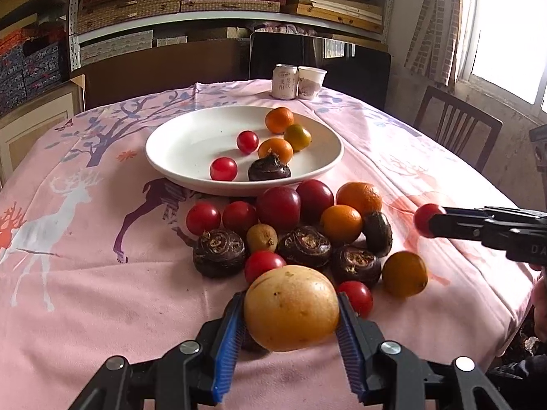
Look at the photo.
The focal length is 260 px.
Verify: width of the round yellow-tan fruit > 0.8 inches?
Yes
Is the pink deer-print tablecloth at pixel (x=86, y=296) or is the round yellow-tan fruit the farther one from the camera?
pink deer-print tablecloth
